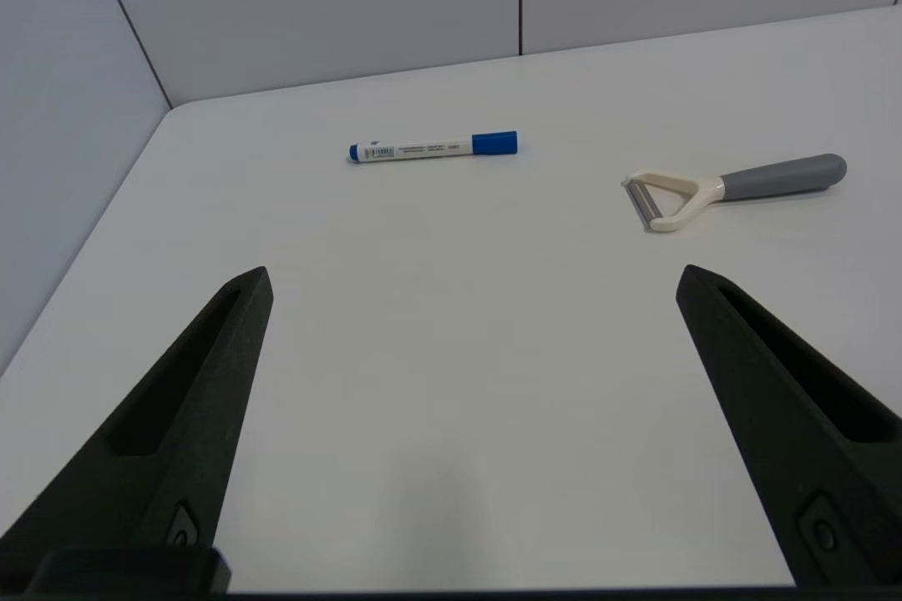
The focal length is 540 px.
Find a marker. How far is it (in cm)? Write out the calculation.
Pixel: (498, 143)
Opposite edges: (349, 152), (516, 142)
Size in pixels = √((516 − 349)² + (152 − 142)²) = 167 px
Physical size ≈ 14.6 cm
Distance = focal length × physical size / size in pixels = 540 × 14.6 / 167 = 47.2 cm
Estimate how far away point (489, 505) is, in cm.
25.6
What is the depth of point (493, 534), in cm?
24.7
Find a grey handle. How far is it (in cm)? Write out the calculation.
Pixel: (818, 172)
Opposite edges: (724, 187), (846, 167)
Size in pixels = √((846 − 724)² + (187 − 167)²) = 124 px
Physical size ≈ 8.2 cm
Distance = focal length × physical size / size in pixels = 540 × 8.2 / 124 = 35.7 cm
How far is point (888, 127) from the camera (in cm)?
42.8
